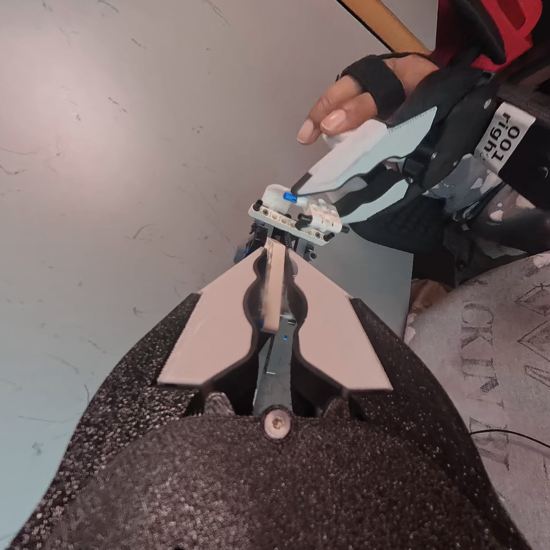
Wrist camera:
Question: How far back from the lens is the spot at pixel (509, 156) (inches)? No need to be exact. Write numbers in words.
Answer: six inches

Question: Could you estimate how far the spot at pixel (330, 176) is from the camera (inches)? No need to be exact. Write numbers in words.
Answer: six inches

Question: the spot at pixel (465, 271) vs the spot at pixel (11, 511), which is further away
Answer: the spot at pixel (465, 271)

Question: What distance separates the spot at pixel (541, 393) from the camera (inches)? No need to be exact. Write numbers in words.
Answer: seven inches

